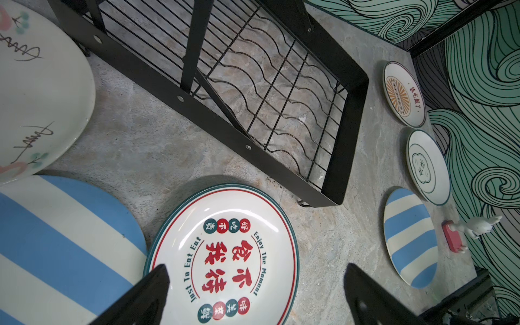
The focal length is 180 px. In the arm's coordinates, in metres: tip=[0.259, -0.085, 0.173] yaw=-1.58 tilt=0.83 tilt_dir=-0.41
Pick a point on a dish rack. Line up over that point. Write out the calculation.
Dish rack: pixel (350, 126)
Spot straight below the gripper: (205, 242)
Offset right in the picture ≈ 0.242 m
Offset up in the picture ≈ 0.180 m
Picture right, in the arm's axes = (cos(yaw), sin(yaw)) = (cos(-1.58), sin(-1.58)) = (-0.009, -1.000)
Picture up, in the arm's axes = (-sin(yaw), cos(yaw)) = (1.000, -0.009)
Move = offset right × picture right + offset up × picture up = 0.242 × (-0.009, -1.000) + 0.180 × (1.000, -0.009) = (0.178, -0.244) m
Goal = tip + move = (0.259, -0.085) + (0.178, -0.244) = (0.437, -0.329) m
Distance to move = √(0.178² + (-0.244)²) = 0.302 m
Lined up already (within 0.02 m)? 0.302 ≥ 0.02, so no
